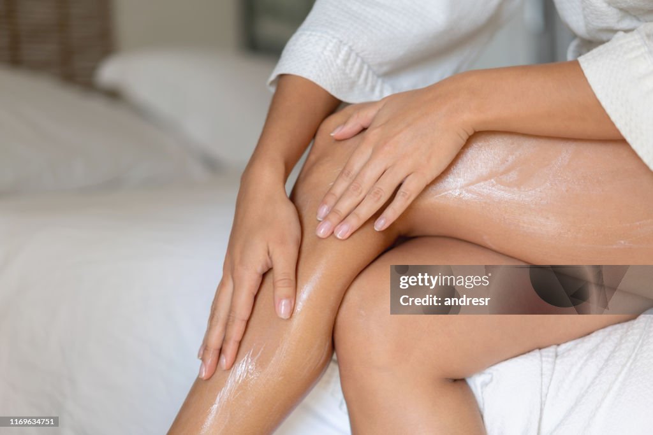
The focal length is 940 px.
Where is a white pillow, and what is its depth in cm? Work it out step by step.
Position in the image: (197, 95)
Edges: (103, 62), (264, 118)
Span in the image = sqrt((264 - 103)^2 + (118 - 62)^2) = 170 px
True span ≈ 38.0 cm
Distance from the camera = focal length * true span / span in the image = 940 * 38.0 / 170 = 210.1 cm
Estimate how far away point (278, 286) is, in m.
0.891
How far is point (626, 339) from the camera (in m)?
0.888
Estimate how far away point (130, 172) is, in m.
1.811
